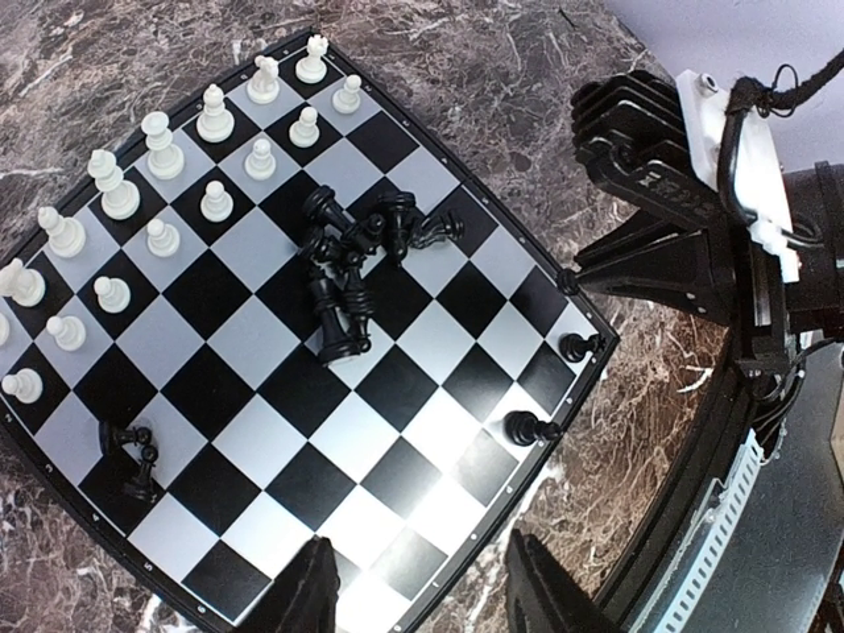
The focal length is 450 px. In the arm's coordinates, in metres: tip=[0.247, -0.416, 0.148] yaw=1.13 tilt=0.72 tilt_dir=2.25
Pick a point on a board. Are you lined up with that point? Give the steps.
Board: at (379, 454)
Spot straight below the gripper: (330, 485)
Offset right in the picture ≈ 0.023 m
Offset up in the picture ≈ 0.014 m
Picture right, in the arm's axes = (cos(yaw), sin(yaw)) = (cos(1.13), sin(1.13)) = (0.427, 0.904)
Picture up, in the arm's axes = (-sin(yaw), cos(yaw)) = (-0.904, 0.427)
Move = offset right * picture right + offset up * picture up = 0.023 * (0.427, 0.904) + 0.014 * (-0.904, 0.427) = (-0.003, 0.027) m
Goal = tip + move = (0.247, -0.416) + (-0.003, 0.027) = (0.244, -0.389) m
Distance to move = sqrt((-0.003)^2 + 0.027^2) = 0.027 m
Lined up (within 0.02 m)? 0.027 >= 0.02, so no
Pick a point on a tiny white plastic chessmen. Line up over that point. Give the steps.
Tiny white plastic chessmen: at (66, 231)
Spot straight below the gripper: (330, 485)
Offset right in the picture ≈ -0.132 m
Offset up in the picture ≈ 0.108 m
Picture right, in the arm's axes = (cos(yaw), sin(yaw)) = (cos(1.13), sin(1.13)) = (0.427, 0.904)
Picture up, in the arm's axes = (-sin(yaw), cos(yaw)) = (-0.904, 0.427)
Move = offset right * picture right + offset up * picture up = -0.132 * (0.427, 0.904) + 0.108 * (-0.904, 0.427) = (-0.154, -0.073) m
Goal = tip + move = (0.247, -0.416) + (-0.154, -0.073) = (0.093, -0.489) m
Distance to move = sqrt((-0.154)^2 + (-0.073)^2) = 0.170 m
Already lined up (within 0.02 m)? 0.170 >= 0.02, so no
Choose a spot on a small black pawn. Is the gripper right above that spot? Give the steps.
Small black pawn: at (522, 427)
Spot straight below the gripper: (330, 485)
Offset right in the picture ≈ 0.098 m
Offset up in the picture ≈ 0.025 m
Picture right, in the arm's axes = (cos(yaw), sin(yaw)) = (cos(1.13), sin(1.13)) = (0.427, 0.904)
Picture up, in the arm's axes = (-sin(yaw), cos(yaw)) = (-0.904, 0.427)
Move = offset right * picture right + offset up * picture up = 0.098 * (0.427, 0.904) + 0.025 * (-0.904, 0.427) = (0.019, 0.099) m
Goal = tip + move = (0.247, -0.416) + (0.019, 0.099) = (0.266, -0.317) m
Distance to move = sqrt(0.019^2 + 0.099^2) = 0.101 m
Lined up (within 0.02 m)? 0.101 >= 0.02, so no
